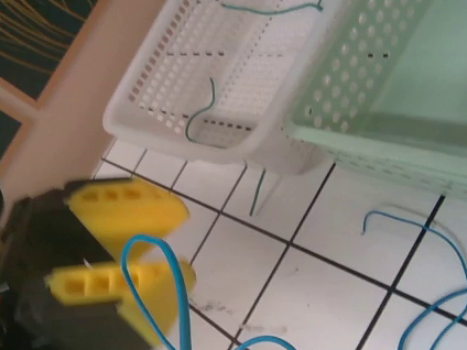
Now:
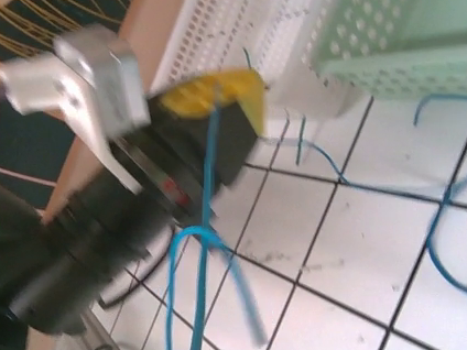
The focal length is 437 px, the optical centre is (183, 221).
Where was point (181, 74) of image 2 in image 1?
[142, 93]
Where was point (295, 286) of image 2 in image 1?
[233, 343]
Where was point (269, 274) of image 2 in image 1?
[207, 324]
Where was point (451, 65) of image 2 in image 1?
[425, 167]
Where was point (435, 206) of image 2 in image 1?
[384, 291]
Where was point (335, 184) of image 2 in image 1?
[286, 244]
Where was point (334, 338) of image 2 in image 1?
out of view
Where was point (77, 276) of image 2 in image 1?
moved
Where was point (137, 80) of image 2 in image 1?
moved
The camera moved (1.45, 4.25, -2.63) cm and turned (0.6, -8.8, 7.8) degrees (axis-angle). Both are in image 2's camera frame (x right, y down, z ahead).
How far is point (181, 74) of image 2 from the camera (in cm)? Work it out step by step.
Same point in image 1: (142, 93)
Lens distortion: small
With the camera's turn undone = (142, 93) rotated by (-0.6, 8.8, -7.8) degrees = (193, 101)
Disparity in y = 101 - 74 = 27 px
Pixels from centre = 101 - 221 = -120 px
Depth = (focal length * move down - pixels from centre * move ahead) / disparity = (437 * 4.25 - (-120) * (-2.63)) / 27 = (1857.25 - 315.6) / 27 = 1541.65 / 27 = 57.1 cm
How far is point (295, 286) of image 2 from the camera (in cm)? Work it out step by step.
Same point in image 1: (233, 343)
Lens distortion: small
With the camera's turn undone = (233, 343) rotated by (-0.6, 8.8, -7.8) degrees = (320, 339)
Disparity in y = 339 - 286 = 53 px
Pixels from centre = 339 - 221 = 118 px
Depth = (focal length * move down - pixels from centre * move ahead) / disparity = (437 * 4.25 - 118 * (-2.63)) / 53 = (1857.25 - (-310.34)) / 53 = 2167.59 / 53 = 40.9 cm
